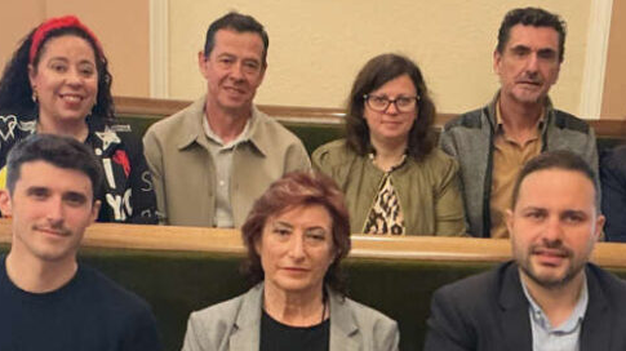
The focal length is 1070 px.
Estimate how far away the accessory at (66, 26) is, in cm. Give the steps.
Edges: (28, 53), (102, 47)
Actual size: about 18.2 cm
Size in the image = sqrt((102 - 28)^2 + (53 - 47)^2) = 74 px
Depth = focal length * actual size / size in the image = 1070 * 18.2 / 74 = 263.2 cm
